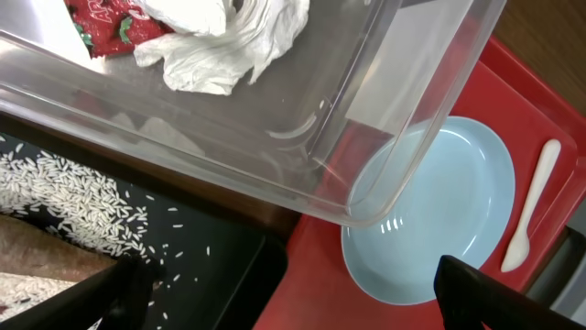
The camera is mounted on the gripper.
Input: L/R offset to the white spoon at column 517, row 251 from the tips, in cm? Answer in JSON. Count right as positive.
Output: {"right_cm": 25.6}
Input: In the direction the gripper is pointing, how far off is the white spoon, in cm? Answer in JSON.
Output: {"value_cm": 18.8}
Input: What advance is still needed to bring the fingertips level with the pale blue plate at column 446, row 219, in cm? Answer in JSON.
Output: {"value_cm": 17.5}
